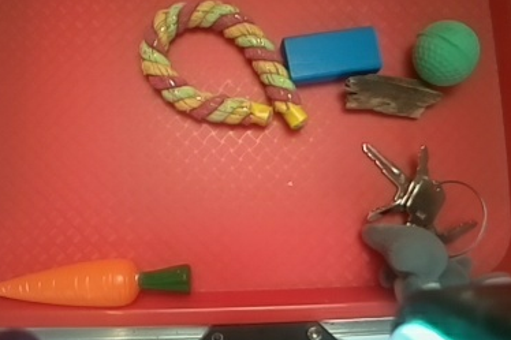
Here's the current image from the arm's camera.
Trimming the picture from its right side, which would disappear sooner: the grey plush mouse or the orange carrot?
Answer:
The grey plush mouse
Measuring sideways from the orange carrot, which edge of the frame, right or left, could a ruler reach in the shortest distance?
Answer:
Left
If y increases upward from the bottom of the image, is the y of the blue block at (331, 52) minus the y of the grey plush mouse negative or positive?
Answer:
Positive
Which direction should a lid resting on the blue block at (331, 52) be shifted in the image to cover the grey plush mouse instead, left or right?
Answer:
Right
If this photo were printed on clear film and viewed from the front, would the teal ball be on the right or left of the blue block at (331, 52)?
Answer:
Right
